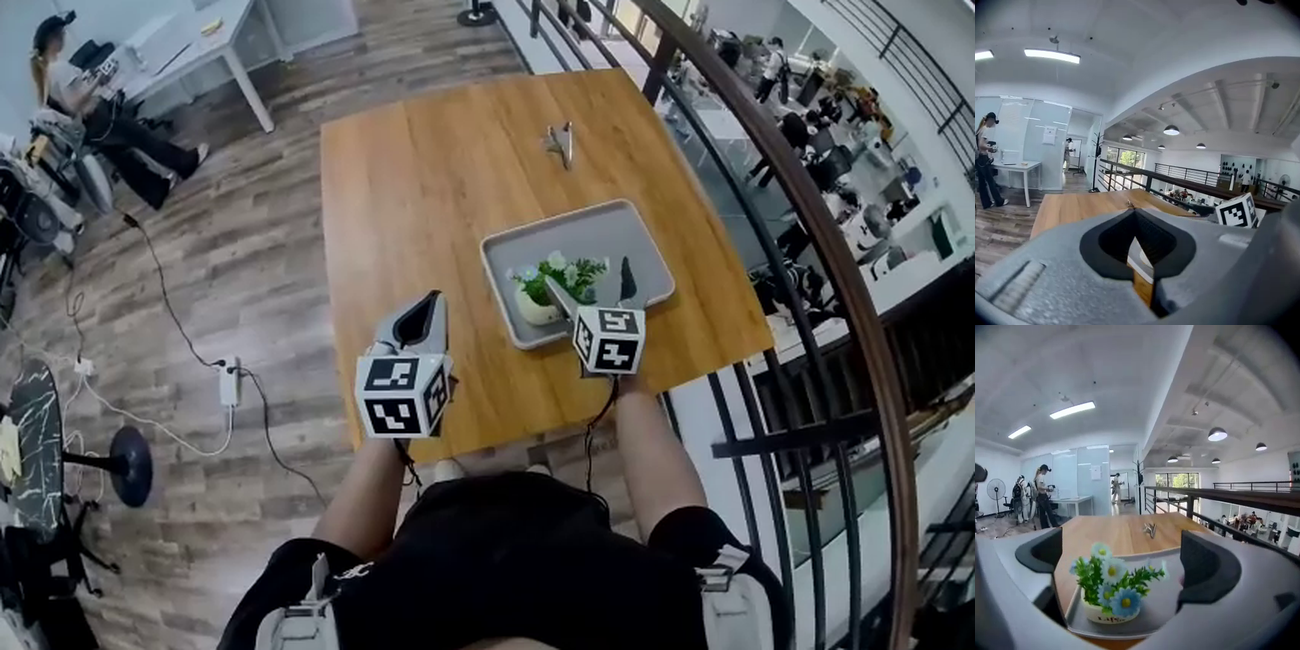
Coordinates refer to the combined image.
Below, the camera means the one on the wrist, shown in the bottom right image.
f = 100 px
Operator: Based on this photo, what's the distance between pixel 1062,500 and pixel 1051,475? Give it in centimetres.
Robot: Around 184.2cm.
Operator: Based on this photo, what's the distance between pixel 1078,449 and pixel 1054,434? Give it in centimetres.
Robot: Around 143.2cm.
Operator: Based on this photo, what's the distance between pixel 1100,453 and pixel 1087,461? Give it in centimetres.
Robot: Around 54.3cm.
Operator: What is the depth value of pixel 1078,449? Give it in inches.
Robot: 110.0in or so.
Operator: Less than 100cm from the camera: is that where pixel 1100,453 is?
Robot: no
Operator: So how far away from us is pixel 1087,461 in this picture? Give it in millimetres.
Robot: Pixel 1087,461 sits about 2847mm away.
